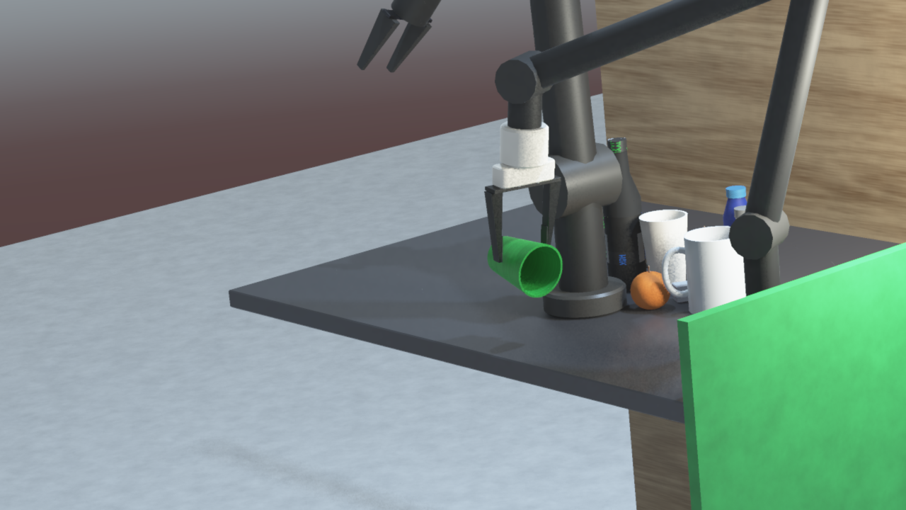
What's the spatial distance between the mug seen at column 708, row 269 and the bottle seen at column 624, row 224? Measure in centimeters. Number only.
22
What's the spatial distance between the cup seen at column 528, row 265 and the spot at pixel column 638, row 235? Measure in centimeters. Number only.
28
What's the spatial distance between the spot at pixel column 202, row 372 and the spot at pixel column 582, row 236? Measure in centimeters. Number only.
305
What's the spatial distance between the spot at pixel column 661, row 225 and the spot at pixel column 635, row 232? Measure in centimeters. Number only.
7
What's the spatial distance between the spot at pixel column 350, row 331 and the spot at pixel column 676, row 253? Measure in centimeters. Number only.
53
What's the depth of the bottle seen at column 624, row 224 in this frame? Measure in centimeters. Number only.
383
